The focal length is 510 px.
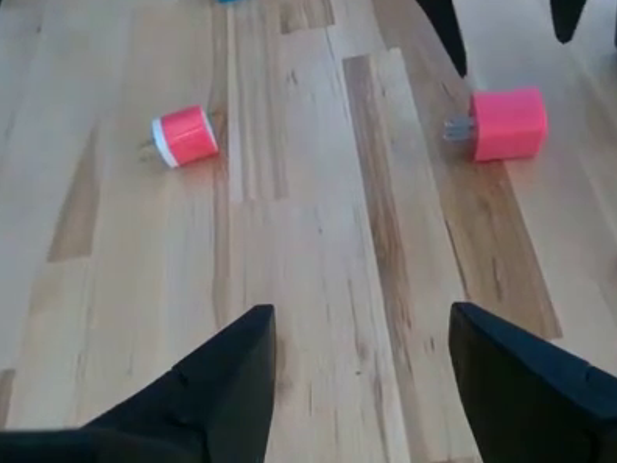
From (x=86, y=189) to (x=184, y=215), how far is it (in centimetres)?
8.3

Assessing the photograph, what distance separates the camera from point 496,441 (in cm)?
8.2

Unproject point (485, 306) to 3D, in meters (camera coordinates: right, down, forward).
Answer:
(0.096, 0.040, 0.269)

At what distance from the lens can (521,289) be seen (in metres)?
0.27

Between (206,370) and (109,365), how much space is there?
0.25 meters

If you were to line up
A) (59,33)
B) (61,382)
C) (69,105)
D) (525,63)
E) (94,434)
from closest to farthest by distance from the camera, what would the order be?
(94,434)
(61,382)
(525,63)
(69,105)
(59,33)

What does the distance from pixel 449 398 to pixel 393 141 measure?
0.17 m

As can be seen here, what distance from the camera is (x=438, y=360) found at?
260 mm

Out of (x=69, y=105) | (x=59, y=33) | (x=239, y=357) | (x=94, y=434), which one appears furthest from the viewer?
(x=59, y=33)

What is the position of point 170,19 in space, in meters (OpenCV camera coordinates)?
(-0.119, -0.183, 0.442)

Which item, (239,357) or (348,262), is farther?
(348,262)

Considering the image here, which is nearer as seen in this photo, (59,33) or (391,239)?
(391,239)

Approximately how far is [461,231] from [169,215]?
188 mm

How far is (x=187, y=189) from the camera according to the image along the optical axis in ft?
1.14

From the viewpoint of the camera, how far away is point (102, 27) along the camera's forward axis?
0.45 m

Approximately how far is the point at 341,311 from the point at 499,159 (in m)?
0.14

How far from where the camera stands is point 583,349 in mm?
248

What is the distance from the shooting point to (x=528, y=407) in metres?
0.07

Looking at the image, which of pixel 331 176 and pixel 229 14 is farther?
pixel 229 14

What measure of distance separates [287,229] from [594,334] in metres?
0.18

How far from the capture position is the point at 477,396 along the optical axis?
89 millimetres

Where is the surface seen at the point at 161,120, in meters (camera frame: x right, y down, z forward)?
(-0.097, -0.073, 0.339)

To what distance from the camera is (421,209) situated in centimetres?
30.5
